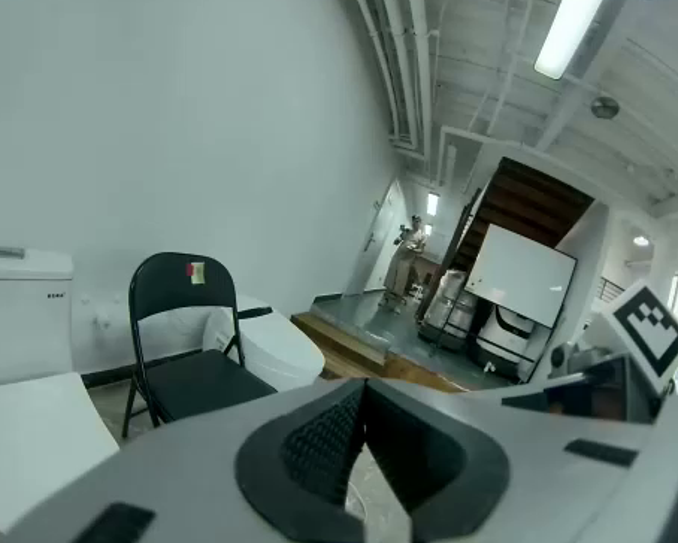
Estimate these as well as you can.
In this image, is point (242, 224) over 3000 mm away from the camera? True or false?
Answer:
false
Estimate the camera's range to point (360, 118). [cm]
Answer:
187.1
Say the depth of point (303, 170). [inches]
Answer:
61.8
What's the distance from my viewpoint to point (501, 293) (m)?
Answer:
2.256
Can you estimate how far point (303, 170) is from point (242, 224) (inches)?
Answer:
24.3
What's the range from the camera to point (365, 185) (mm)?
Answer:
2569
